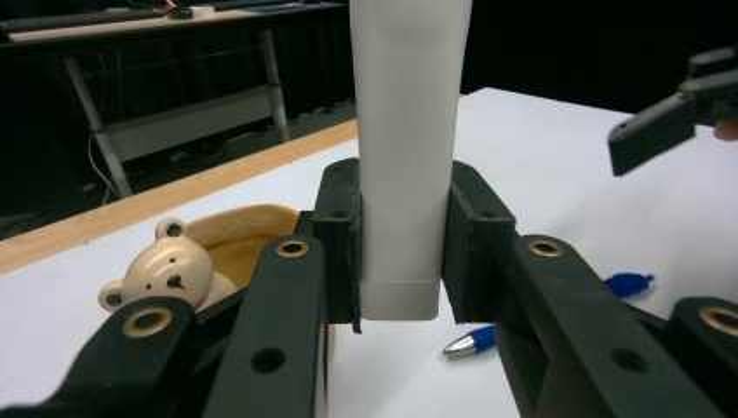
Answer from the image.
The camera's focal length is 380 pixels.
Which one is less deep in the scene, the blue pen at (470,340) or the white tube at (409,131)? The white tube.
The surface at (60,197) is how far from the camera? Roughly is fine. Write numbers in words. One hundred fifty centimetres.
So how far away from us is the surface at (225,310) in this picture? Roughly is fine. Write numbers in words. Seven centimetres.
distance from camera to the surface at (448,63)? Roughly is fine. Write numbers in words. Eight centimetres.
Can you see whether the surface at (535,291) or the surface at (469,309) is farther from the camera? The surface at (469,309).
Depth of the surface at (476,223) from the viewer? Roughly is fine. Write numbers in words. Eight centimetres.
